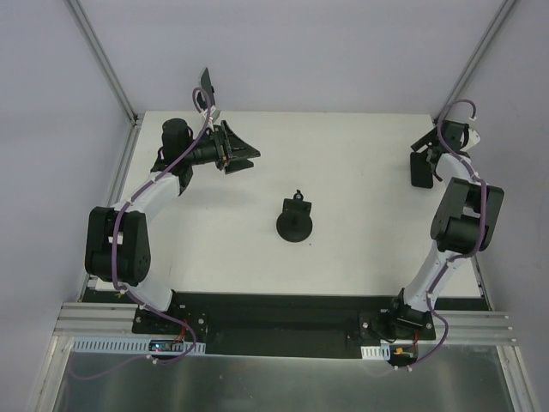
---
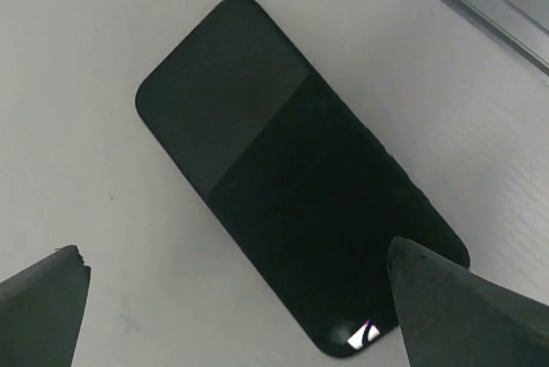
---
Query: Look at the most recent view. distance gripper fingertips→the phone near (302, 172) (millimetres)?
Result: 71 mm from the fingertips.
